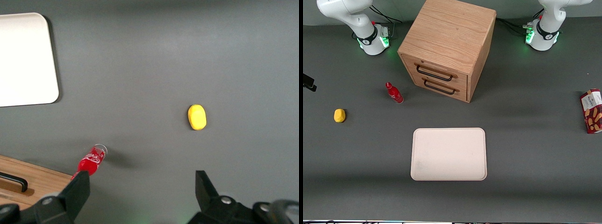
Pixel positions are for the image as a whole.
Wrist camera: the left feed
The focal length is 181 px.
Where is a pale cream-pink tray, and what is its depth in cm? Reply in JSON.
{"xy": [25, 59], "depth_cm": 55.1}
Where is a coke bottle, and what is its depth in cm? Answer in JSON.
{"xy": [90, 162], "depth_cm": 50.1}
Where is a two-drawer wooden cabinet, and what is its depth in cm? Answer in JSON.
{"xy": [28, 179], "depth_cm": 53.9}
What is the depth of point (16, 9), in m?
0.527
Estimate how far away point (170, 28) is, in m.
0.537
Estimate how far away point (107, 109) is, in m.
0.583
